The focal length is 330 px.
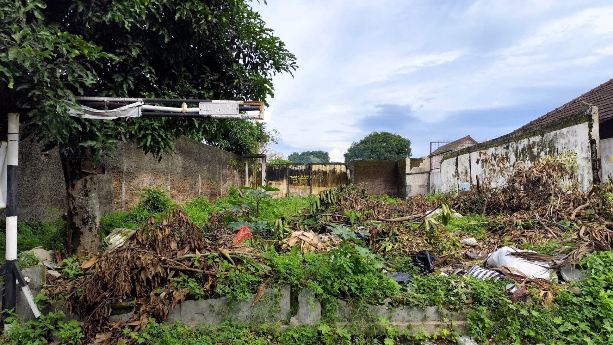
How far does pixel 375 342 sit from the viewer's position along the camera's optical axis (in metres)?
3.08

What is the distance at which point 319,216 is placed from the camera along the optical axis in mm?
5855

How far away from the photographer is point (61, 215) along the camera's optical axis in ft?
20.2

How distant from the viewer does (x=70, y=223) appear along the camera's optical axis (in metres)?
4.64

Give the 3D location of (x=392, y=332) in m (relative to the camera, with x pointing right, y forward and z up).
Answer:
(0.82, 3.11, -1.52)

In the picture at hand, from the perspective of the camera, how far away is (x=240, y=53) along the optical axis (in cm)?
569

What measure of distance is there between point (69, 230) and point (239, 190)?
9.84m

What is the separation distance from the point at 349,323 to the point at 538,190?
5715mm

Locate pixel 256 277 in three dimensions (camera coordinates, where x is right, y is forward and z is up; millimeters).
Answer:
(-507, 3312, -1057)

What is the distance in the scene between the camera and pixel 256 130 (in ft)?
57.5

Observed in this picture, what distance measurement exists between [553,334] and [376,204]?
4.30m

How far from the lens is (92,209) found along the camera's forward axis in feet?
15.4

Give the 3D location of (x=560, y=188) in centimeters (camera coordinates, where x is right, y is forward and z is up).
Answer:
(506, 652, -32)

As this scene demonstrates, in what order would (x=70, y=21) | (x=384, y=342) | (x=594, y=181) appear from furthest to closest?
(x=594, y=181) > (x=70, y=21) > (x=384, y=342)

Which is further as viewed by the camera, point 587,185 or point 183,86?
point 587,185

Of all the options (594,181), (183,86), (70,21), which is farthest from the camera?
(594,181)

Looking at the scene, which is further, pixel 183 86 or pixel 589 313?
pixel 183 86

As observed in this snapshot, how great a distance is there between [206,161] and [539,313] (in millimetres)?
10697

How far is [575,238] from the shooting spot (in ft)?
14.8

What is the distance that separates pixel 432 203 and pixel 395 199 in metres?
6.09

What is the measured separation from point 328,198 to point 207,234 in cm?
290

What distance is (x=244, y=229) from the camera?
4.55 metres

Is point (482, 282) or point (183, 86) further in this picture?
point (183, 86)
